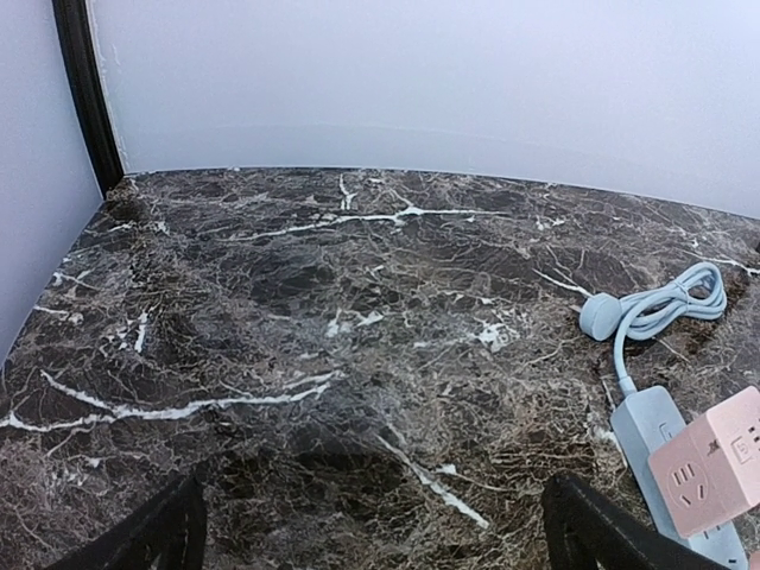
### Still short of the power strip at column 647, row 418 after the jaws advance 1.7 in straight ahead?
yes

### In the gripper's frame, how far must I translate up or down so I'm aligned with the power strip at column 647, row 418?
3.0 in down

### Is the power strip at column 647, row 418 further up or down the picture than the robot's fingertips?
up

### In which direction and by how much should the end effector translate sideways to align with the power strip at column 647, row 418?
7.0 in right

